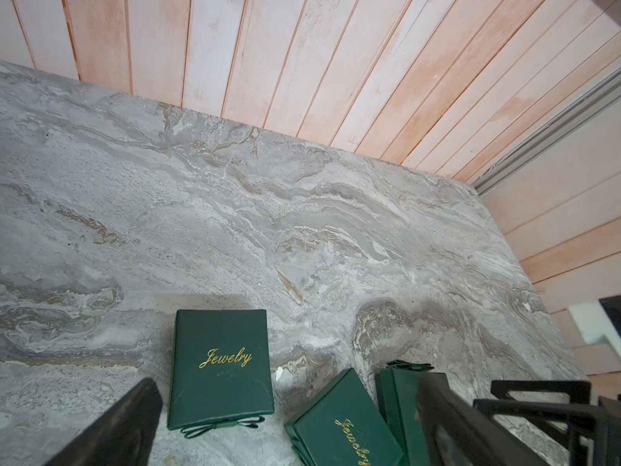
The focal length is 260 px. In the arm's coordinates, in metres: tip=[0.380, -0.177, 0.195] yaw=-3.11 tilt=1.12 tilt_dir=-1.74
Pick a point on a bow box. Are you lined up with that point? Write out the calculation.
Bow box: at (220, 387)
Going straight down, the gripper lands at: (217, 411)
Error right in the image ≈ 0.001 m
Error up in the image ≈ 0.016 m
Image right, in the arm's axes = (cos(yaw), sin(yaw)) = (cos(-3.11), sin(-3.11)) = (-1.000, -0.032)
Image up, in the arm's axes = (-sin(yaw), cos(yaw)) = (0.032, -1.000)
Move = error right × image right + error up × image up = 0.001 × (-1.000, -0.032) + 0.016 × (0.032, -1.000) = (0.000, -0.016) m
Target = tip + move = (0.380, -0.177) + (0.000, -0.016) = (0.380, -0.193) m
Length of the move = √(0.000² + (-0.016)²) = 0.016 m
Lined up (within 0.02 m)? 0.016 < 0.02, so yes
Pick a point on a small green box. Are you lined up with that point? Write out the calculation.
Small green box: at (396, 382)
Going straight down, the gripper lands at: (217, 411)
Error right in the image ≈ 0.187 m
Error up in the image ≈ 0.029 m
Image right, in the arm's axes = (cos(yaw), sin(yaw)) = (cos(-3.11), sin(-3.11)) = (-1.000, -0.032)
Image up, in the arm's axes = (-sin(yaw), cos(yaw)) = (0.032, -1.000)
Move = error right × image right + error up × image up = 0.187 × (-1.000, -0.032) + 0.029 × (0.032, -1.000) = (-0.186, -0.035) m
Target = tip + move = (0.380, -0.177) + (-0.186, -0.035) = (0.194, -0.212) m
Length of the move = √((-0.186)² + (-0.035)²) = 0.189 m
Lined up (within 0.02 m)? 0.189 ≥ 0.02, so no
